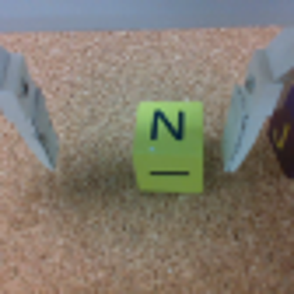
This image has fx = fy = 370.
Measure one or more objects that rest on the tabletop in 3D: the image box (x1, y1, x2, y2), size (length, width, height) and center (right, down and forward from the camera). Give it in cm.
1. yellow-green letter cube: [133, 102, 203, 192], [3.5, 3.4, 3.6], [1.3, 0.1, 19.7] cm

